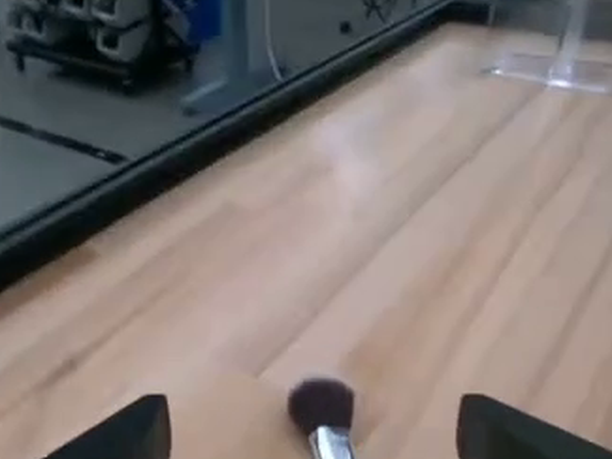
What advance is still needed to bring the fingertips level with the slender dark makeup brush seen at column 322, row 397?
97 mm

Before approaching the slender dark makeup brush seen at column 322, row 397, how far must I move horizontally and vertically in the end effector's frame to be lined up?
right: 11 mm / down: 44 mm

